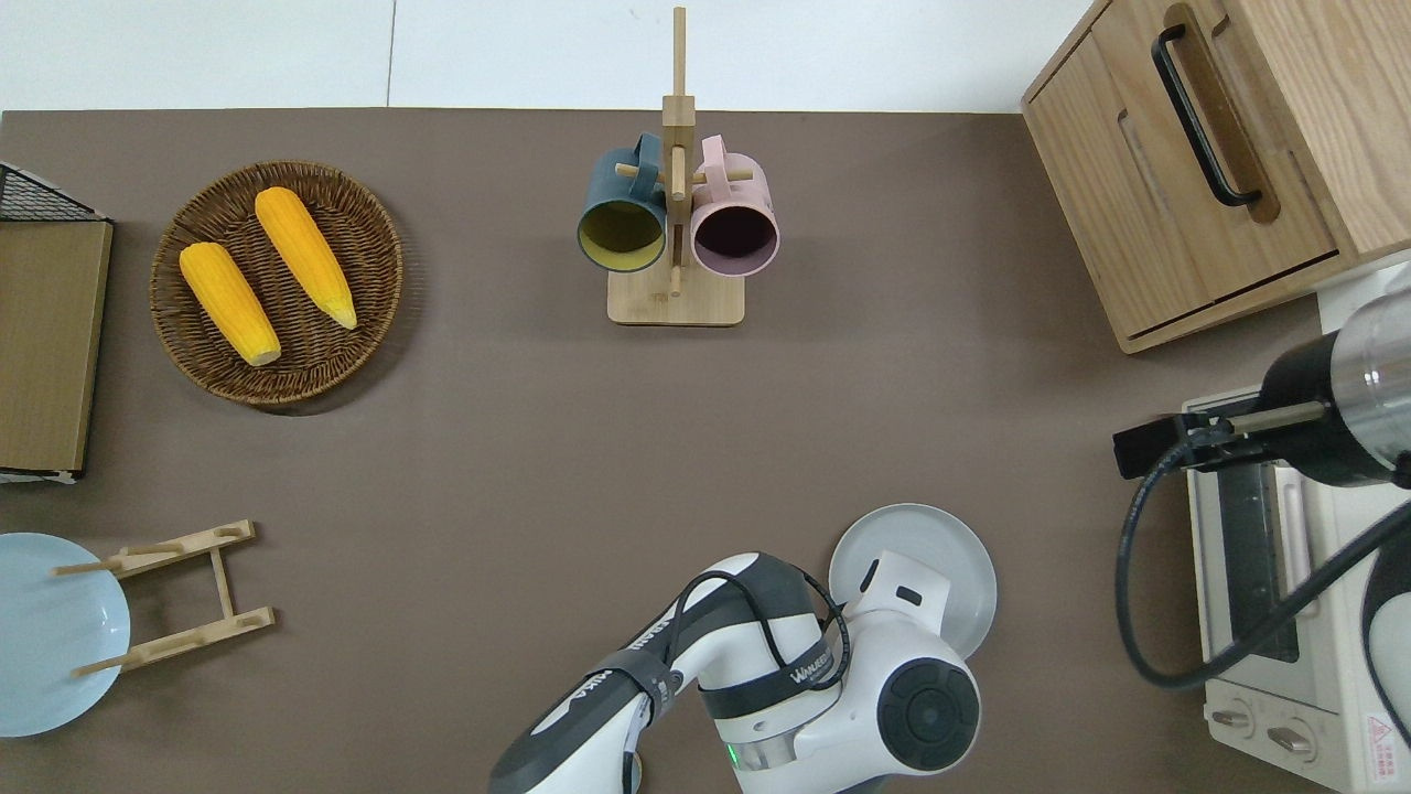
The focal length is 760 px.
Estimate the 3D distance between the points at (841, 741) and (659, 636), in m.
0.135
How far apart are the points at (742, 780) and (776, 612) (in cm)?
12.0
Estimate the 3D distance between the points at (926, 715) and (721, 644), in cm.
13.6
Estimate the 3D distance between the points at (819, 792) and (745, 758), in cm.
5.3
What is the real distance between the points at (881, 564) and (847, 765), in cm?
18.6
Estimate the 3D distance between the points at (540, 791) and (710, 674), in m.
0.152
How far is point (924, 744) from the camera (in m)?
0.476
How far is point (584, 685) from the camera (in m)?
0.480
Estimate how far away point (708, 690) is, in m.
0.537
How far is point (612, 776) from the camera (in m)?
0.425
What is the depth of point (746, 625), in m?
0.515
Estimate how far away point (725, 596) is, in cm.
51.8
